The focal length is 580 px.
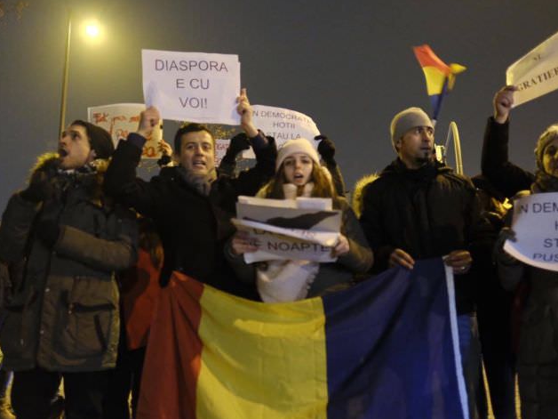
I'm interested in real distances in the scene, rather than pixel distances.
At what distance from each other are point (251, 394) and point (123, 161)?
5.19 ft

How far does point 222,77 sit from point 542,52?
7.30 ft

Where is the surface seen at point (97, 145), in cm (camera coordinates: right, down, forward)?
(-119, -42, 381)

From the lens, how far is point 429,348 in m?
3.21

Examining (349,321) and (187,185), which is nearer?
(349,321)

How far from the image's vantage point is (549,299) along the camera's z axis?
2.96m

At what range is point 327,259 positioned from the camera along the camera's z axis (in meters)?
3.23

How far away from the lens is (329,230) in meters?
3.07

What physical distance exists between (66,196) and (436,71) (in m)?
2.64

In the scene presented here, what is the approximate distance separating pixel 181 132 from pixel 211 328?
147 cm

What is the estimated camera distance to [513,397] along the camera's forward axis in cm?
400

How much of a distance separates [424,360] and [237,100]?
7.57 feet

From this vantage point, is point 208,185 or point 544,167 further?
point 208,185

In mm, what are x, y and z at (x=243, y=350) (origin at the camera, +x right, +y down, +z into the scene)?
(-200, 800, 3307)

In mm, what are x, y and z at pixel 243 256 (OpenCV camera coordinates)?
(-206, 269, 3314)

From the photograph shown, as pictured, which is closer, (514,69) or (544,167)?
(544,167)

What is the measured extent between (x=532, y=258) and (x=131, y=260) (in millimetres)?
2275

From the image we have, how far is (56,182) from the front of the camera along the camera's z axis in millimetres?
3551

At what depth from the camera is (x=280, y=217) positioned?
10.00ft

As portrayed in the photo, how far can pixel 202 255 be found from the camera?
3.68 meters

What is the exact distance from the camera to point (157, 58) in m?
4.26
